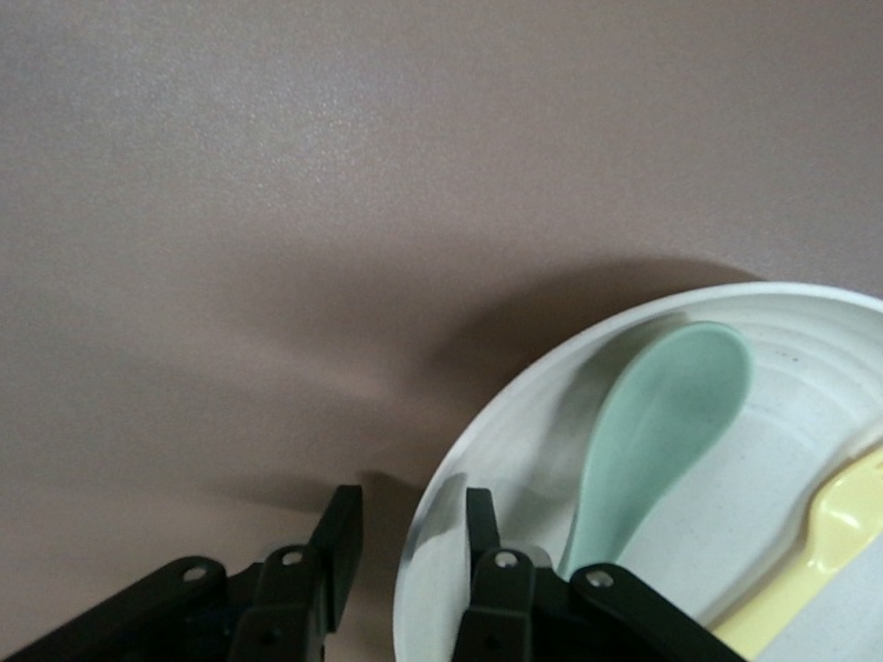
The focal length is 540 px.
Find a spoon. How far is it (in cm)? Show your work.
Position in the image: (676, 399)
Edges: (573, 519), (734, 330)
Span in pixels = √((734 - 573)² + (519 - 330)²) = 248 px
Actual span ≈ 7.0 cm
Distance from the camera = focal length · actual span / span in pixels = 540 · 7.0 / 248 = 15.2 cm
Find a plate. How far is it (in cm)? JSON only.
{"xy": [725, 524], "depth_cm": 17.9}
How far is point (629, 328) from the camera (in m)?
0.150
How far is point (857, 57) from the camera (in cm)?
15.3
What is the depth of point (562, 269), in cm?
16.0
